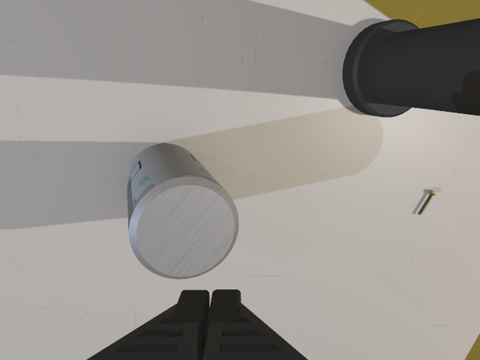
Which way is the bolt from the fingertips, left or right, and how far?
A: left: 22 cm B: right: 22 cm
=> B
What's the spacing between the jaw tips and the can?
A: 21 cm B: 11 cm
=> B
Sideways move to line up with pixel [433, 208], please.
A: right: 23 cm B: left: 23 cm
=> A
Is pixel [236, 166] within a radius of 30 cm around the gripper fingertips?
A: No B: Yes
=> B
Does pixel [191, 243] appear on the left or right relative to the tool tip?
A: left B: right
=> A
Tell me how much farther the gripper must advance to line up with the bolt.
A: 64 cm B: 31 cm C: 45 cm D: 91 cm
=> B
